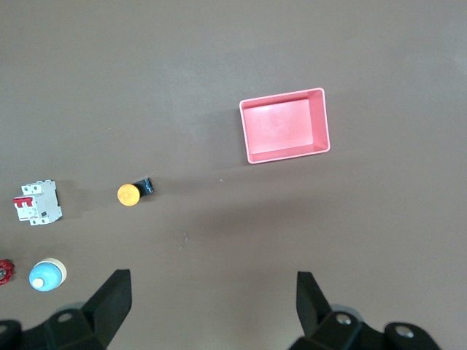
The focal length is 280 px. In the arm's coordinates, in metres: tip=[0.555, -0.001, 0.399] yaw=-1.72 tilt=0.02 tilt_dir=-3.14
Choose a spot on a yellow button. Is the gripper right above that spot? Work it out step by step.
Yellow button: at (128, 195)
Spot straight below the gripper: (227, 177)
Gap right in the picture ≈ -0.168 m
Gap up in the picture ≈ -0.017 m
Picture right, in the arm's axes = (cos(yaw), sin(yaw)) = (cos(-1.72), sin(-1.72)) = (-0.149, -0.989)
Picture up, in the arm's axes = (-sin(yaw), cos(yaw)) = (0.989, -0.149)
Move = gap right × picture right + gap up × picture up = -0.168 × (-0.149, -0.989) + (-0.017) × (0.989, -0.149) = (0.008, 0.169) m
Goal = tip + move = (0.555, -0.001) + (0.008, 0.169) = (0.563, 0.168) m
Distance to move = √(0.008² + 0.169²) = 0.169 m
Lined up (within 0.02 m)? 0.169 ≥ 0.02, so no
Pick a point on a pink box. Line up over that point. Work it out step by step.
Pink box: at (284, 124)
Spot straight below the gripper: (227, 177)
Gap right in the picture ≈ 0.113 m
Gap up in the picture ≈ 0.104 m
Picture right, in the arm's axes = (cos(yaw), sin(yaw)) = (cos(-1.72), sin(-1.72)) = (-0.149, -0.989)
Picture up, in the arm's axes = (-sin(yaw), cos(yaw)) = (0.989, -0.149)
Move = gap right × picture right + gap up × picture up = 0.113 × (-0.149, -0.989) + 0.104 × (0.989, -0.149) = (0.086, -0.127) m
Goal = tip + move = (0.555, -0.001) + (0.086, -0.127) = (0.641, -0.128) m
Distance to move = √(0.086² + (-0.127)²) = 0.153 m
Lined up before moving (within 0.02 m)? 0.153 ≥ 0.02, so no
